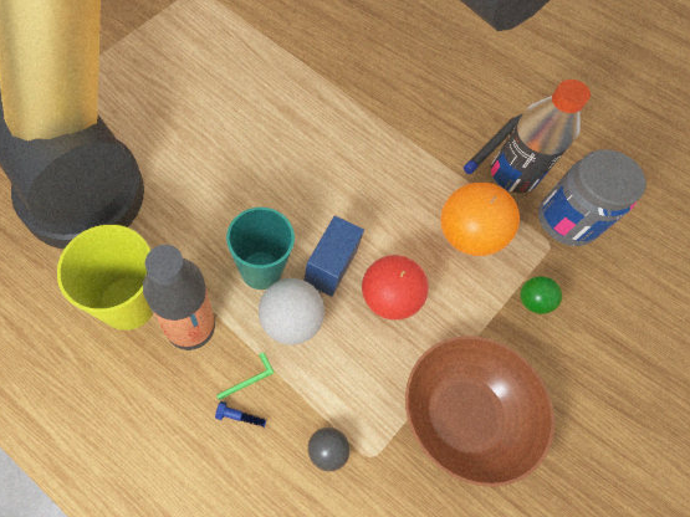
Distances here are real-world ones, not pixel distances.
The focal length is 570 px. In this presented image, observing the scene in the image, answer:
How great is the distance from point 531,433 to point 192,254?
0.39 m

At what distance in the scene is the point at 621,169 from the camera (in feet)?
2.02

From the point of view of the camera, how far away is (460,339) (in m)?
0.58

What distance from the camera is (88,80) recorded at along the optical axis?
45.9 cm

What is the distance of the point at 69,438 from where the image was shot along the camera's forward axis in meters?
0.52

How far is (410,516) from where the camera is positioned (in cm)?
54.2

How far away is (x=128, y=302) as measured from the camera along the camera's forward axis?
1.602ft

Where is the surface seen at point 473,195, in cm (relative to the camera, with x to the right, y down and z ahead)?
(12.9, -6.5, 61.1)

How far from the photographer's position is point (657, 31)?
840 millimetres

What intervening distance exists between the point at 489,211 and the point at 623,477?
0.921ft

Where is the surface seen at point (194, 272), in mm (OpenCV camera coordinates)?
(-128, 12, 472)

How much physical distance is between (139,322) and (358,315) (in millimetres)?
230

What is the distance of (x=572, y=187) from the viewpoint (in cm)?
62.0

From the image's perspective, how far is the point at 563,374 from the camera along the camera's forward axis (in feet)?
2.03

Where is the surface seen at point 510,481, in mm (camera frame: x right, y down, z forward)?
(143, 196, 529)

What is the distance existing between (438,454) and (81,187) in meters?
0.42
